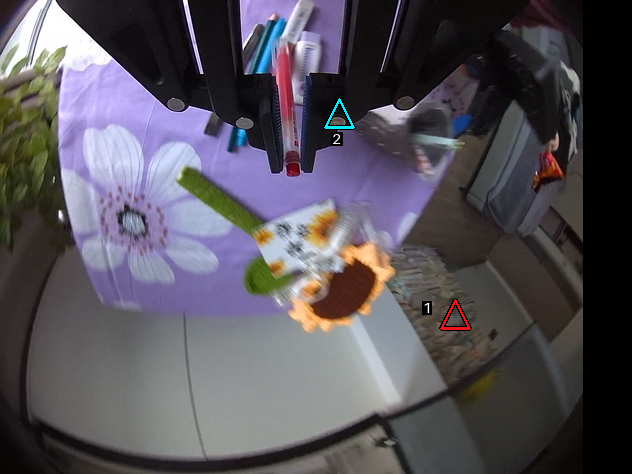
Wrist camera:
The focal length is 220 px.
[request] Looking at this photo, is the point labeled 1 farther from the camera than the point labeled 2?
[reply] yes
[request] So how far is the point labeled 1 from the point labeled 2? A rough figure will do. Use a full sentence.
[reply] The distance of the point labeled 1 from the point labeled 2 is about 140 centimeters.
